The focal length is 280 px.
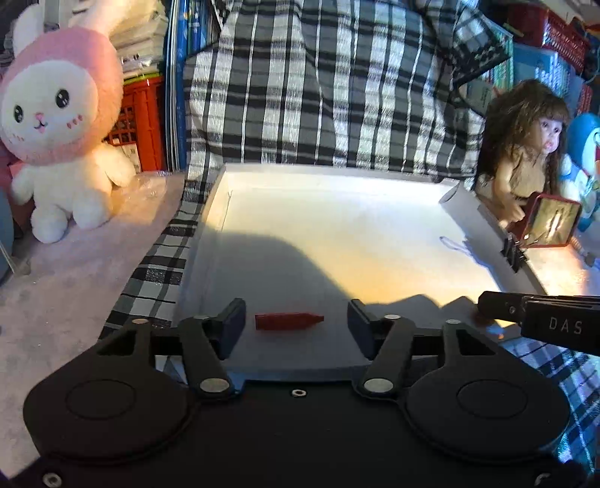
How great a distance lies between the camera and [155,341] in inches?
3.15

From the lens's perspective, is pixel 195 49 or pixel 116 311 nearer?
pixel 116 311

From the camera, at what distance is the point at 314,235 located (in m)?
0.261

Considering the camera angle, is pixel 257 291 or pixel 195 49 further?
pixel 195 49

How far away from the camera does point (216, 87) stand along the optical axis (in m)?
0.277

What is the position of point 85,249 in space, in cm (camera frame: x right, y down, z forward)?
(-21.8, 1.4, 22.6)

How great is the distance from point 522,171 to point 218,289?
430 millimetres

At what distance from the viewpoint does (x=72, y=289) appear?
0.185m

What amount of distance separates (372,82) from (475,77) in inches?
5.46

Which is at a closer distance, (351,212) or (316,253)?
(316,253)

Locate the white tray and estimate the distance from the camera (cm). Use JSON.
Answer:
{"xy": [338, 210], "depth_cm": 29.3}

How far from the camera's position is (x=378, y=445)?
41 mm

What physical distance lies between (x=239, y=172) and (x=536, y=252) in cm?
40.4

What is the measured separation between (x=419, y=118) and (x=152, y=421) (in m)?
0.388

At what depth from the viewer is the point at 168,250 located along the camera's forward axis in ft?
0.758

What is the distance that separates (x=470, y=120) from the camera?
299 millimetres

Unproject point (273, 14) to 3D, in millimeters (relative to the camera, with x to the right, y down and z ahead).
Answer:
(-29, -260, 254)

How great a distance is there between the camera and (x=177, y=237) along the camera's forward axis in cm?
24.6

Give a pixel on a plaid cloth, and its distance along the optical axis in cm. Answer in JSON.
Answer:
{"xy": [319, 86], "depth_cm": 28.7}

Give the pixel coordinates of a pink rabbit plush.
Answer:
(60, 128)
